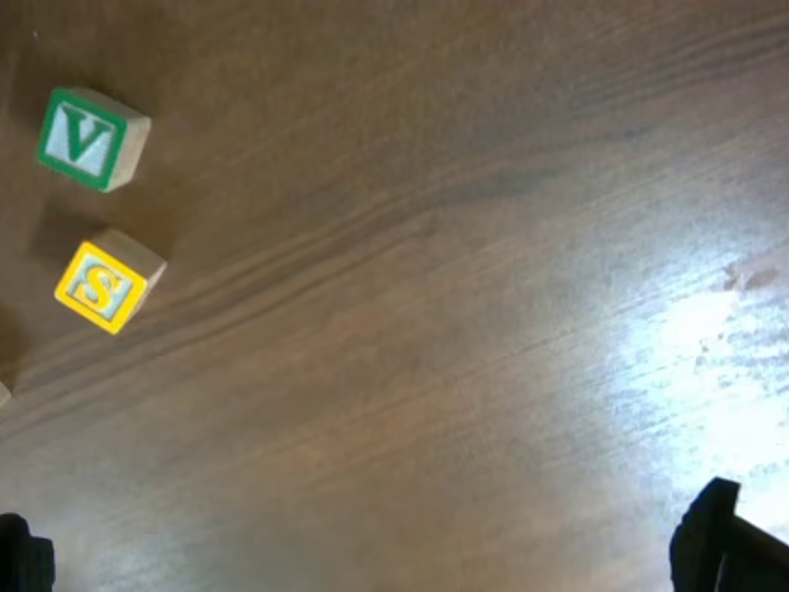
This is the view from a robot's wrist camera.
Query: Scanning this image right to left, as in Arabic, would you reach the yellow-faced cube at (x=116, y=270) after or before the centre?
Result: After.
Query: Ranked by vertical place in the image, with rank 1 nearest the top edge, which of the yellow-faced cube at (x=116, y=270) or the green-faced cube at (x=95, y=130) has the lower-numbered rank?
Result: The green-faced cube.
